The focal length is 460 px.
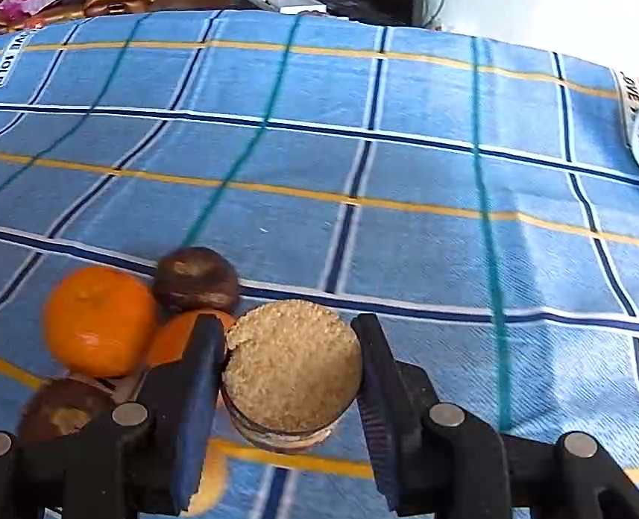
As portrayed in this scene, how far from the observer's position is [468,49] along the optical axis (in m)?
0.338

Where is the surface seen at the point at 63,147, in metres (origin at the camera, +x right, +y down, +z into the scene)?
(-0.195, -0.082, 0.302)

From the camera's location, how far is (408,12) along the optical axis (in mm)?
1401

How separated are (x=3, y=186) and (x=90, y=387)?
0.205 meters

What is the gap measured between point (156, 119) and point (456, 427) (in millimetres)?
324

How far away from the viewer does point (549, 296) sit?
0.671ft

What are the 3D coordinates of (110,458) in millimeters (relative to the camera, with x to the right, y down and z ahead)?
(-34, 35, 67)

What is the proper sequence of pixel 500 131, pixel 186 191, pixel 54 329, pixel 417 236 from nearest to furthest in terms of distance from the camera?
pixel 54 329, pixel 417 236, pixel 186 191, pixel 500 131

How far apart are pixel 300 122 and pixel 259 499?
0.260 meters

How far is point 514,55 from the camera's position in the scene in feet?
1.094

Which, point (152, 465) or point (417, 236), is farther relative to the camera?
point (417, 236)

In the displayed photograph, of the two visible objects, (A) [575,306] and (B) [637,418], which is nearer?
(B) [637,418]

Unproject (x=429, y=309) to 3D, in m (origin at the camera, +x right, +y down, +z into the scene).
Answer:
(0.049, 0.023, 0.203)

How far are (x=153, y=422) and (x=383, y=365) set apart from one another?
5.0 centimetres

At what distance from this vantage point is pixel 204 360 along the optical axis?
3.84 inches

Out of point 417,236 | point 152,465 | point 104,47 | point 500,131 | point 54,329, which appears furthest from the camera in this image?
point 104,47

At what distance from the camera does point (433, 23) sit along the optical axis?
1467 millimetres

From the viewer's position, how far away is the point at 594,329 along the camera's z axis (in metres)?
0.188

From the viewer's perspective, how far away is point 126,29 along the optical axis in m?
0.369

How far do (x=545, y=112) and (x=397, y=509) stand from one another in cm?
33.2

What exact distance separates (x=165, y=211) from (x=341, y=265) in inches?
4.13

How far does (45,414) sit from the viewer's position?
4.93 inches

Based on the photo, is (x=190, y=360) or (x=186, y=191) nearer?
(x=190, y=360)
